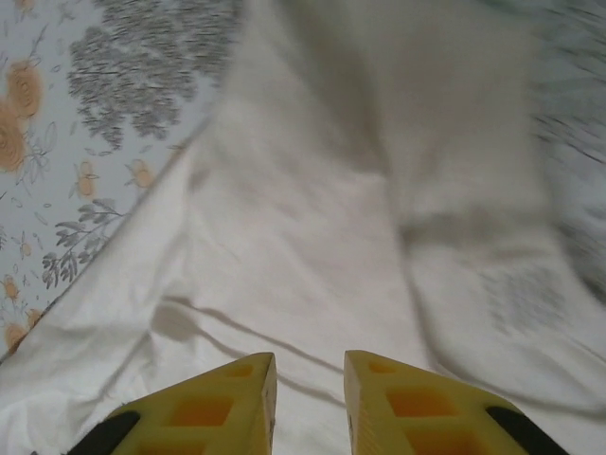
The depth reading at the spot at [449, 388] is 7.0 cm.
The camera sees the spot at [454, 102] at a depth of 12.9 cm.
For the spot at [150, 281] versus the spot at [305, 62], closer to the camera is the spot at [305, 62].
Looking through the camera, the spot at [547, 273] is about 13.1 cm away.
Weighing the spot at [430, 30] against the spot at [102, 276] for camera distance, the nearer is the spot at [430, 30].
